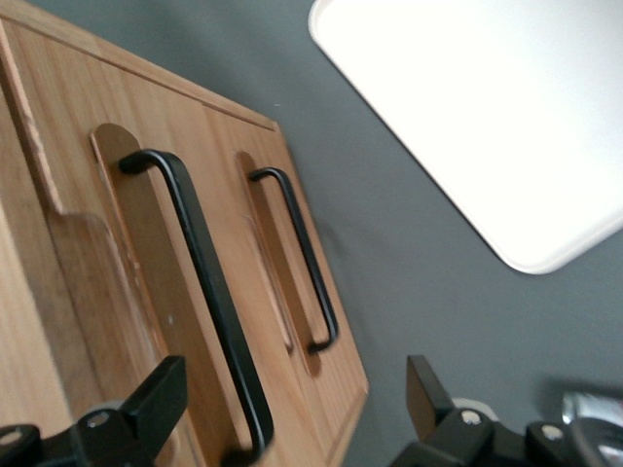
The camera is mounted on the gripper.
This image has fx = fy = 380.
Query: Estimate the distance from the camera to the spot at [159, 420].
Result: About 116 mm.
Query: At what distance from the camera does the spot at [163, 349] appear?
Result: About 177 mm.
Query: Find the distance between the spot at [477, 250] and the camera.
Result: About 411 mm.
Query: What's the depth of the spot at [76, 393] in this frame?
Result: About 138 mm.
